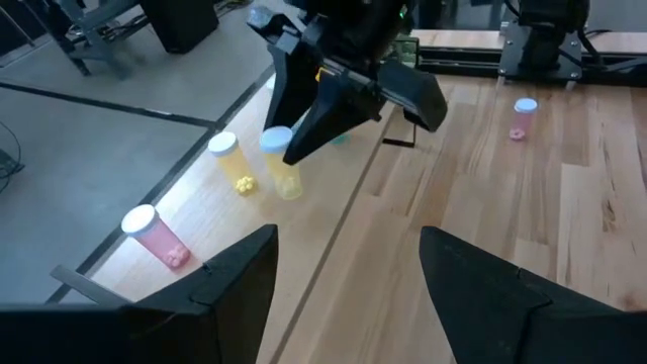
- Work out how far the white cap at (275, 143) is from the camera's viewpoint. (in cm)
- about 26.4 centimetres
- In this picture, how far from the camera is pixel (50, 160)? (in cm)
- about 226.3 centimetres
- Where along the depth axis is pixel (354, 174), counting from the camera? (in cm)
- about 32.1 centimetres
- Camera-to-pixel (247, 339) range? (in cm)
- about 7.4 centimetres
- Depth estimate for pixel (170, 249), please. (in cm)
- about 27.5 centimetres
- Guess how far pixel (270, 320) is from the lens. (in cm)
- about 24.2 centimetres
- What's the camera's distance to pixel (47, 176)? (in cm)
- about 214.1 centimetres
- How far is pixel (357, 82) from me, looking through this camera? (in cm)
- about 25.3 centimetres
